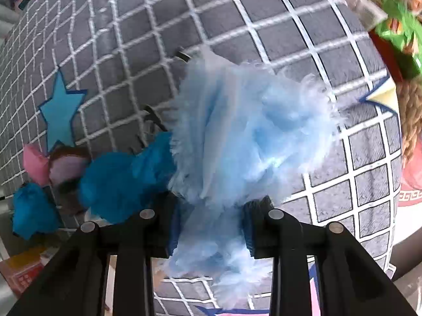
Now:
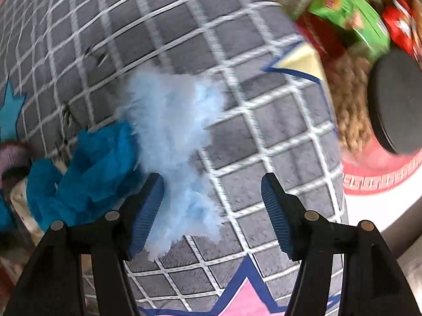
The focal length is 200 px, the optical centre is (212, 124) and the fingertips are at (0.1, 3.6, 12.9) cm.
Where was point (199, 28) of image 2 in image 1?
[307, 49]
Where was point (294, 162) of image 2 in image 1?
[371, 182]
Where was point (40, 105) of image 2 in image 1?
[107, 105]
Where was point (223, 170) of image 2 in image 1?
[318, 188]
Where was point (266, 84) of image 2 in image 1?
[360, 114]
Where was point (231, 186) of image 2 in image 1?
[321, 201]
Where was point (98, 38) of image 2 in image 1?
[191, 40]
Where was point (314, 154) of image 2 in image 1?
[386, 177]
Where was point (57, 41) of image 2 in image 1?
[129, 35]
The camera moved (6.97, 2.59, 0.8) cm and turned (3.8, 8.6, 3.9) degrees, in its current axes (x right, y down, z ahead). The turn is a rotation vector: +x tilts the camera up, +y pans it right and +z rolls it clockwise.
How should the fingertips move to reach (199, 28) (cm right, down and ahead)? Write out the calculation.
In image 1: (307, 49)
Lens distortion: too large to triangulate
Depth by eye ≈ 16.5 cm
Right of the camera ≈ -1.2 cm
Down from the camera ≈ -8.7 cm
From the fingertips = (right, down, depth) - fingertips = (-1.2, -8.7, 16.5) - (0.1, 3.6, 12.9) = (-1.3, -12.3, 3.6) cm
Between the fingers? no
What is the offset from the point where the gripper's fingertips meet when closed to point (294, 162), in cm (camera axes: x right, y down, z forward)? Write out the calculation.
In image 1: (371, 182)
Lens distortion: too large to triangulate
Depth by eye ≈ 15.7 cm
Right of the camera ≈ 6.9 cm
Down from the camera ≈ 3.2 cm
From the fingertips = (right, down, depth) - fingertips = (6.9, 3.2, 15.7) - (0.1, 3.6, 12.9) = (6.8, -0.4, 2.8) cm
Between the fingers? no
